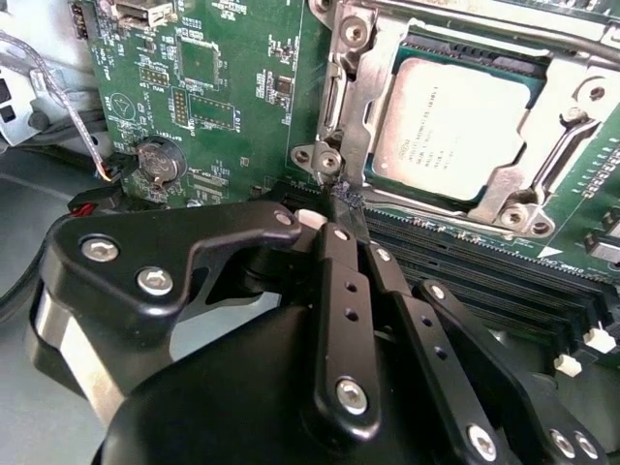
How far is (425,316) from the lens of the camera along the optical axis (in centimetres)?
9.7

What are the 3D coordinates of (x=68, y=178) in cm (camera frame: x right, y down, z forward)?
(-14.1, -3.0, 22.2)

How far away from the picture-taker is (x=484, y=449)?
0.205 ft

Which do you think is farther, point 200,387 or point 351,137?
point 351,137

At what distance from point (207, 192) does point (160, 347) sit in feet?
0.41

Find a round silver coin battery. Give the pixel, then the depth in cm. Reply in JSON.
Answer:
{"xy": [157, 161], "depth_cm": 17.5}

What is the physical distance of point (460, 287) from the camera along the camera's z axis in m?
0.17

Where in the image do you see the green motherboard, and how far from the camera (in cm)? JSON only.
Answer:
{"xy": [224, 136], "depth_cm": 16.1}

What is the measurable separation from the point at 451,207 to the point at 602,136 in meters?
0.05

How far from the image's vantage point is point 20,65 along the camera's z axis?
0.19 m

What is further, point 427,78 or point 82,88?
point 82,88

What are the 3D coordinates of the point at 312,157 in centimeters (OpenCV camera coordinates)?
(0.1, -2.9, 15.2)

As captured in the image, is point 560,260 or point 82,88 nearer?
point 560,260

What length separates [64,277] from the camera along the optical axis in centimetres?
6.8

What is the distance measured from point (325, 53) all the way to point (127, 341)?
0.344 feet

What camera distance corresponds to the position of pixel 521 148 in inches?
4.71

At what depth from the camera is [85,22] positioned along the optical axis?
0.464 ft

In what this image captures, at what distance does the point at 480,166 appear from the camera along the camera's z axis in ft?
0.41
